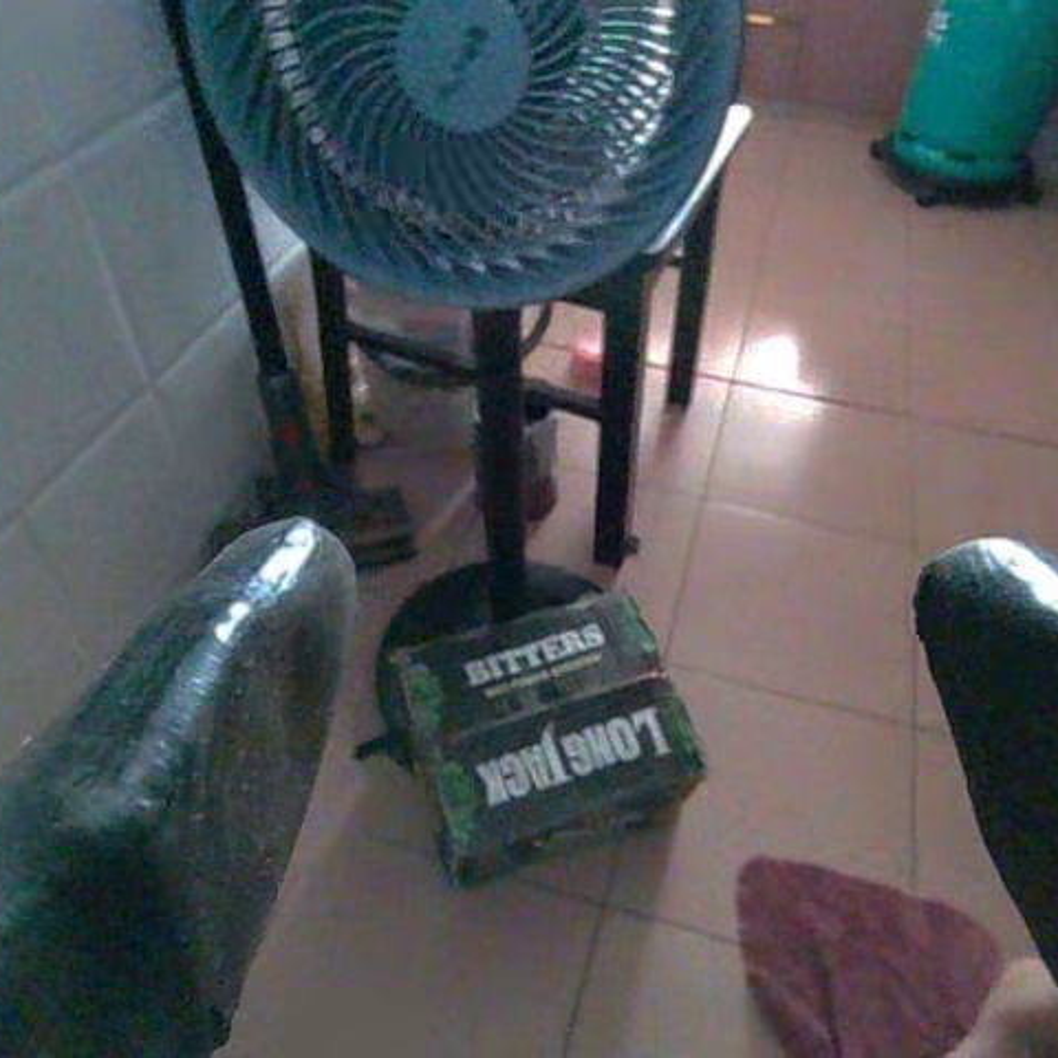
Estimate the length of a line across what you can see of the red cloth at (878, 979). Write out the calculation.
Real span ≈ 19.0 cm
Edge pixels: (738, 944), (980, 1005)
Span in pixels = √((980 - 738)² + (1005 - 944)²) = 250 px
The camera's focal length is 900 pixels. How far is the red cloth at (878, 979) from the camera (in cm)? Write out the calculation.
Distance from the camera = focal length · real span / span in pixels = 900 · 19.0 / 250 = 68.4 cm
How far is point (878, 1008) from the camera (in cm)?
69.7
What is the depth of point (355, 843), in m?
0.782
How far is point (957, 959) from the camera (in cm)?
72.2
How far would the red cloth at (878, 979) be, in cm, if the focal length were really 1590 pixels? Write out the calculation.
Distance from the camera = focal length · real span / span in pixels = 1590 · 19.0 / 250 = 120.8 cm
